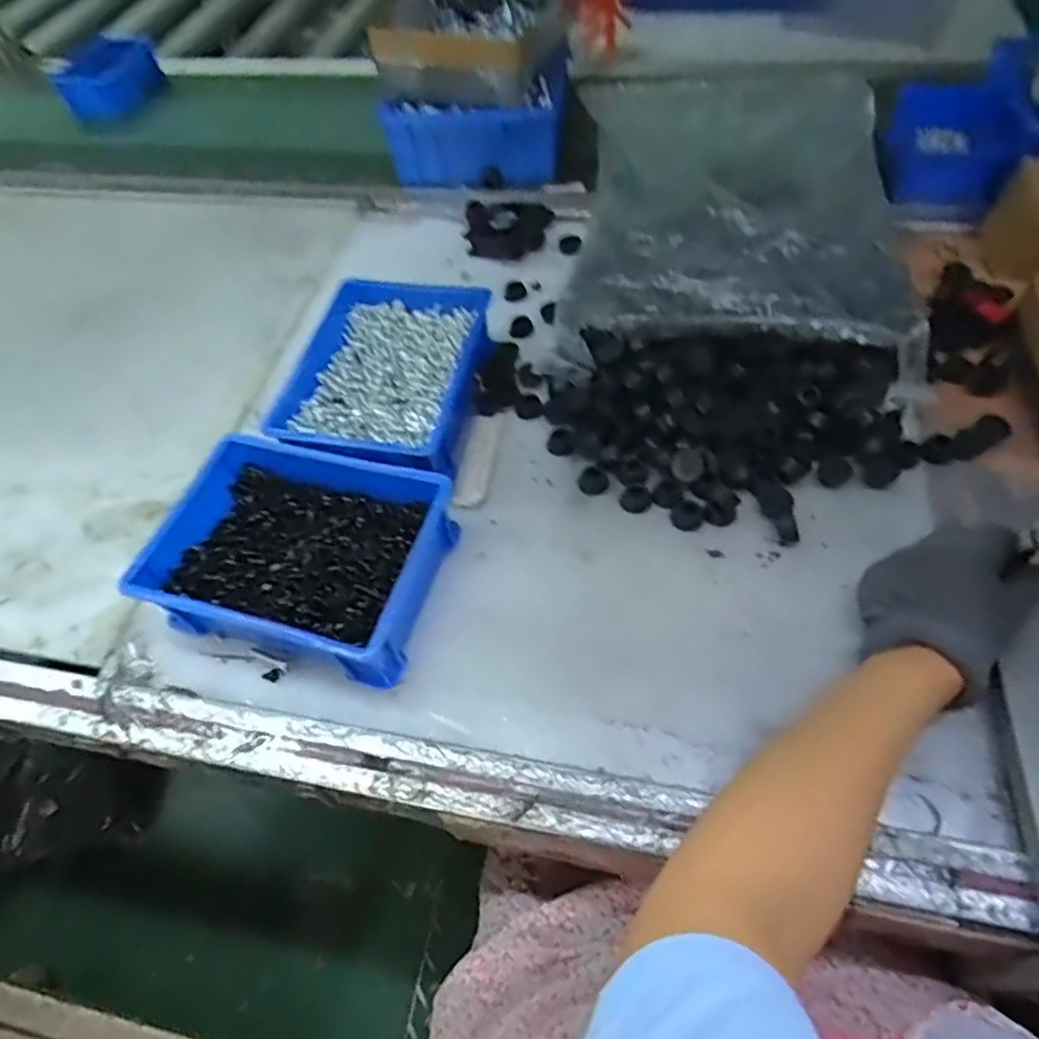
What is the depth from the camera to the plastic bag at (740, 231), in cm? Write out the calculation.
Opposite edges: (556, 310), (923, 310)
Real size across the view ≈ 35.0 cm
Size in pixels = 923 − 556 = 367 px
Focal length ≈ 650 px
Depth = focal length × real size / size in pixels = 650 × 35.0 / 367 = 62.0 cm
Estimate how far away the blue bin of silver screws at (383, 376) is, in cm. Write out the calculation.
Opposite edges: (261, 428), (455, 470)
Real size across the view ≈ 17.3 cm
Size in pixels = √((455 − 261)² + (470 − 428)²) = 198 px
Depth = focal length × real size / size in pixels = 650 × 17.3 / 198 = 56.8 cm
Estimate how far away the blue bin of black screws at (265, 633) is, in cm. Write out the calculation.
Opposite edges: (169, 512), (430, 588)
Real size across the view ≈ 20.0 cm
Size in pixels = √((430 − 169)² + (588 − 512)²) = 272 px
Depth = focal length × real size / size in pixels = 650 × 20.0 / 272 = 47.8 cm
